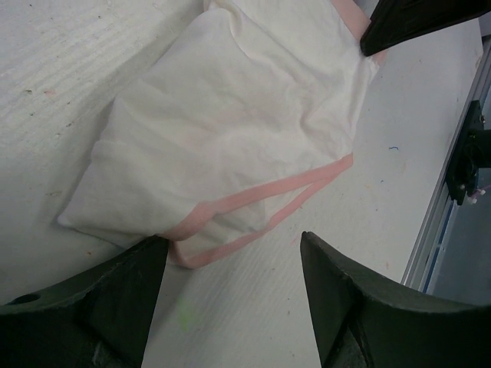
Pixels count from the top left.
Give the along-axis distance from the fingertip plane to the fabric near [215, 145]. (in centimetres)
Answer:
Something like 4.4 centimetres.
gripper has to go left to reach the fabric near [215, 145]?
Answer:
Yes
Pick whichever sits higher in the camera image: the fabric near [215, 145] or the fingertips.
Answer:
The fabric near [215, 145] is higher in the camera image.
